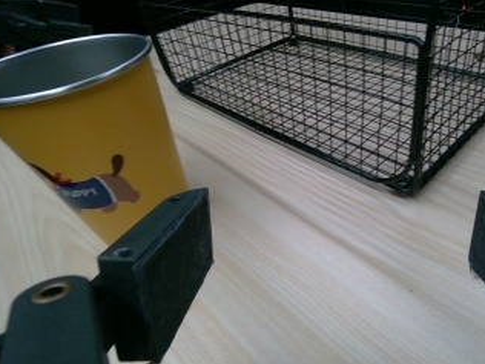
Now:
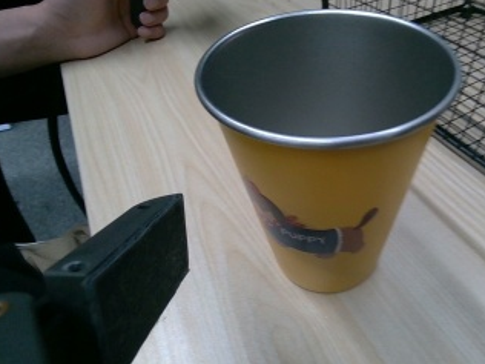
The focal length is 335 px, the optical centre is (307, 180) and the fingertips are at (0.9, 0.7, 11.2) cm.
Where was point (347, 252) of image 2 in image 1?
[126, 201]
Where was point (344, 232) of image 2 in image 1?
[105, 180]
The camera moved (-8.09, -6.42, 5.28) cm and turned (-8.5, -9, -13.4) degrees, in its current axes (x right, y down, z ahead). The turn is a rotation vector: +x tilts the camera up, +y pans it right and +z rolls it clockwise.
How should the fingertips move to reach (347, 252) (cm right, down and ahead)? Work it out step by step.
In image 1: (126, 201)
Lens distortion: small
Without the rotation = (126, 201) rotated by (8.5, 9, 13.4) degrees = (193, 118)
Shift in x = 193 - 347 = -154 px
Pixels from centre = 193 - 307 = -114 px
Depth = (focal length * move right - pixels from centre * move ahead) / shift = (335 * (-8.09) - (-114) * 5.28) / (-154) = (-2710.15 - (-601.92)) / (-154) = -2108.23 / (-154) = 13.7 cm
Right of the camera = (x - centre x) * depth / focal length = (347 - 307) * 13.7 / 335 = 1.6 cm
Down from the camera = (y - centre y) * depth / focal length = (252 - 180) * 13.7 / 335 = 2.9 cm
Offset = (right, down, depth) - fingertips = (1.6, 2.9, 13.7) - (0.9, 0.7, 11.2) = (0.7, 2.2, 2.5) cm
Is that point where the fingertips would close? no
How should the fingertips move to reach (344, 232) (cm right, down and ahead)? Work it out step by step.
In image 1: (105, 180)
Lens distortion: small
Without the rotation = (105, 180) rotated by (8.5, 9, 13.4) degrees = (178, 94)
Shift in x = 178 - 344 = -166 px
Pixels from centre = 178 - 307 = -129 px
Depth = (focal length * move right - pixels from centre * move ahead) / shift = (335 * (-8.09) - (-129) * 5.28) / (-166) = (-2710.15 - (-681.12)) / (-166) = -2029.03 / (-166) = 12.2 cm
Right of the camera = (x - centre x) * depth / focal length = (344 - 307) * 12.2 / 335 = 1.3 cm
Down from the camera = (y - centre y) * depth / focal length = (232 - 180) * 12.2 / 335 = 1.9 cm
Offset = (right, down, depth) - fingertips = (1.3, 1.9, 12.2) - (0.9, 0.7, 11.2) = (0.4, 1.2, 1.0) cm
Is that point where the fingertips would close? maybe
